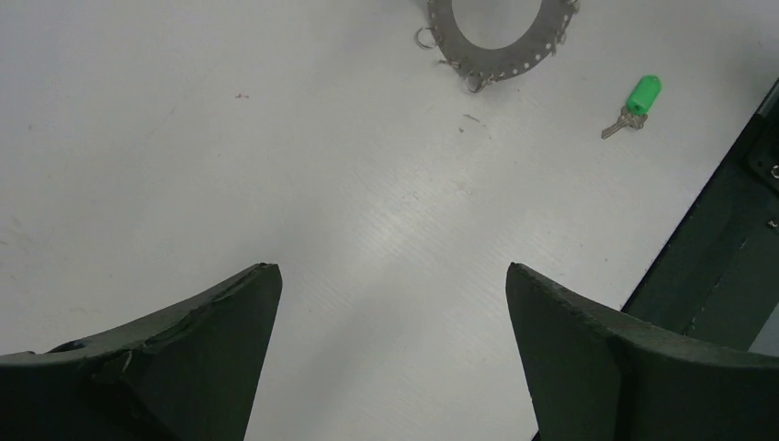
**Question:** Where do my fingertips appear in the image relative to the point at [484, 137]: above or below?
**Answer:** below

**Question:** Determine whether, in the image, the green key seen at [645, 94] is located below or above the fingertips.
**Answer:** above

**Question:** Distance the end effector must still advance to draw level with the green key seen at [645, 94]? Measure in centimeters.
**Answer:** 27.9 centimeters

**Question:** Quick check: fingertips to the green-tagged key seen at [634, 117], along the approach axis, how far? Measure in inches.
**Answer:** 10.1 inches

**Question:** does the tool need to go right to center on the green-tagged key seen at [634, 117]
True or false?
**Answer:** true

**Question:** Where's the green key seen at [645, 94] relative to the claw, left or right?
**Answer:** right

